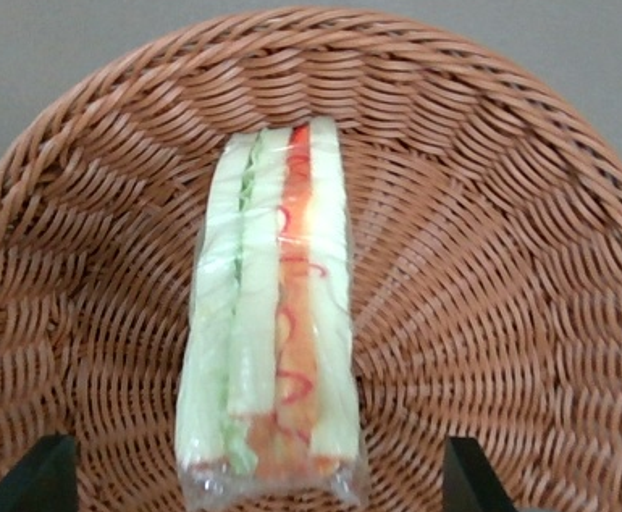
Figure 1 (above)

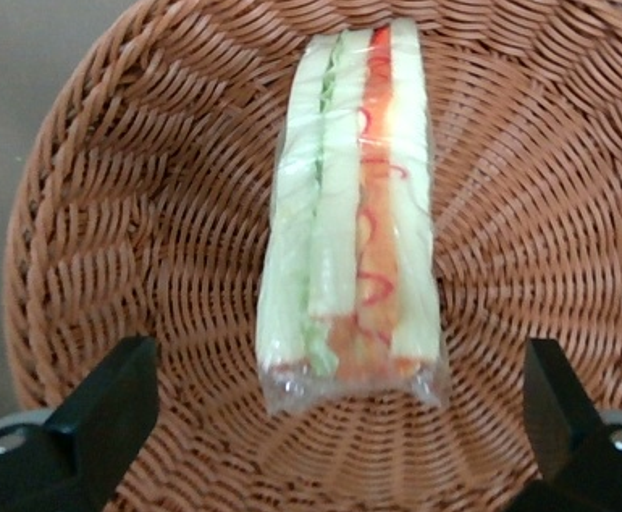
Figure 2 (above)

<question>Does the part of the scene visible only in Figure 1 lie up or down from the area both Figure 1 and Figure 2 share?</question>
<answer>Up.</answer>
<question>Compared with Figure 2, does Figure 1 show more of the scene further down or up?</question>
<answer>Up.</answer>
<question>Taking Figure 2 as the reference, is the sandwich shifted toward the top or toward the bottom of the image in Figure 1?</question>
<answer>Toward the bottom.</answer>
